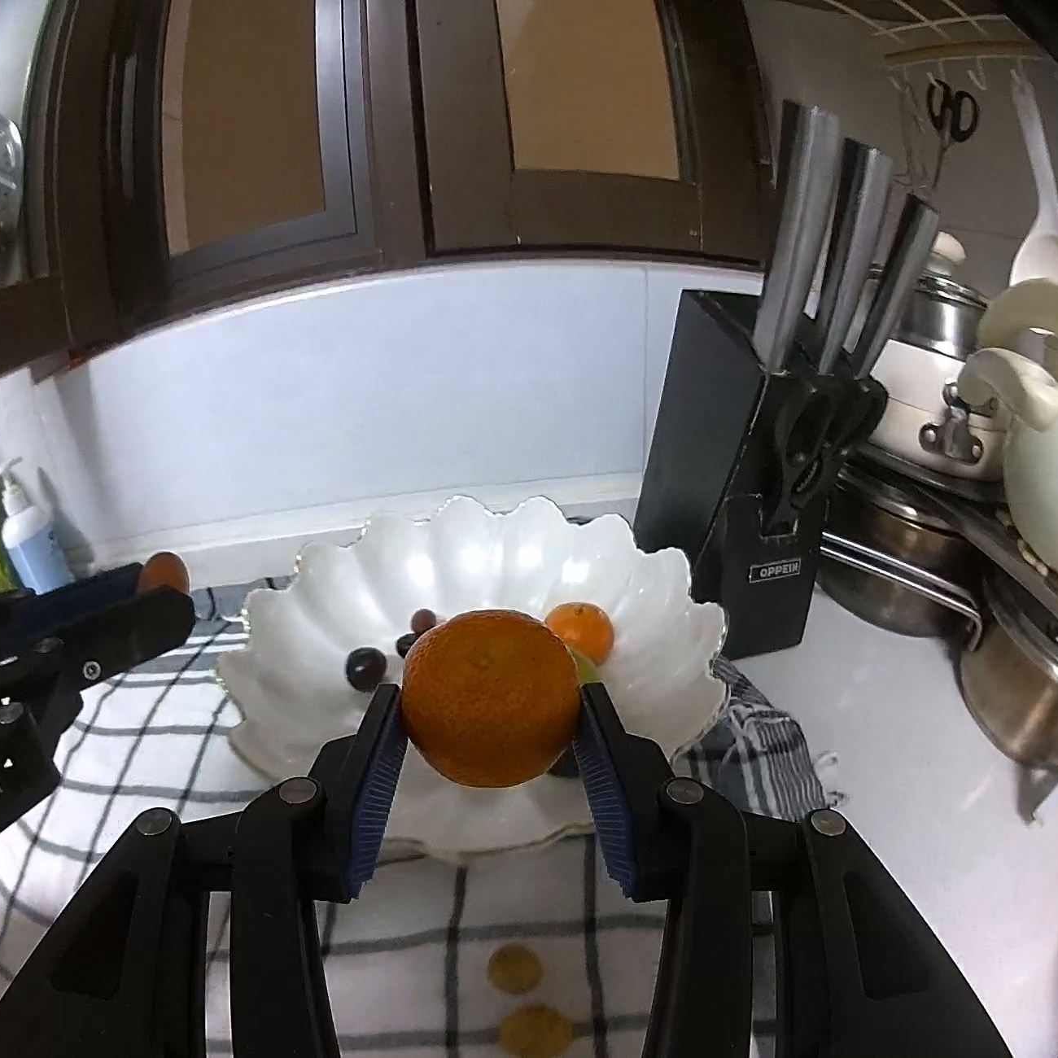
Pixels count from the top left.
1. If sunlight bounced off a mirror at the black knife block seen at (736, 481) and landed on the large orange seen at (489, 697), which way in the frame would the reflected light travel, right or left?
left
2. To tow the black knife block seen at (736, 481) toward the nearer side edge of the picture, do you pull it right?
yes
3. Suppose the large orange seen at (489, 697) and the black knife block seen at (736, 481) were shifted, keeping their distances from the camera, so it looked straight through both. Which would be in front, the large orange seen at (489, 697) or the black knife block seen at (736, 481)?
the large orange
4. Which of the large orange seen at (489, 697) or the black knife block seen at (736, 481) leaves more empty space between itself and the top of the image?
the large orange
